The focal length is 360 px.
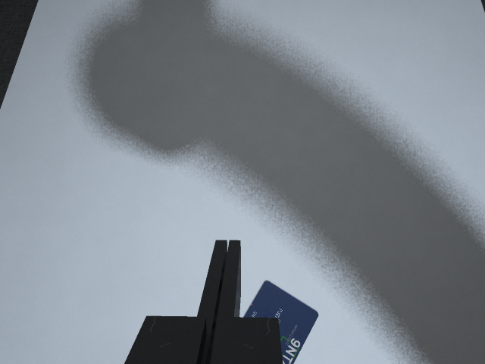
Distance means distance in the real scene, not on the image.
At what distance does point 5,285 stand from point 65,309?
6.8 centimetres

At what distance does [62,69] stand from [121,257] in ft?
0.84

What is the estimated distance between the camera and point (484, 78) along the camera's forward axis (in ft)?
1.27

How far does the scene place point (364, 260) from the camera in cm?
32.2

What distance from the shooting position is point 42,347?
31.6 centimetres

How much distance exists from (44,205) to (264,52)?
0.973ft

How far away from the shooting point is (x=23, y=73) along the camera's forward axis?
0.44 meters

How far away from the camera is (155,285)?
0.33 meters

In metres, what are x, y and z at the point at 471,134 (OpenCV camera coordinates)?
(0.232, -0.048, 0.362)

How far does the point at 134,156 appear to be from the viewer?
1.259ft

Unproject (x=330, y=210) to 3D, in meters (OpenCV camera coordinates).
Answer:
(0.085, 0.027, 0.343)

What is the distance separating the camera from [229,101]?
0.40 meters

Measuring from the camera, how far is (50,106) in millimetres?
420

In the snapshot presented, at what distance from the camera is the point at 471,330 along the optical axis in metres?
0.29

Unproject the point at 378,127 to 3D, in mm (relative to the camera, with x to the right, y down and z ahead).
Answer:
(142, -57, 373)

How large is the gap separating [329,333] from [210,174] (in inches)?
7.26
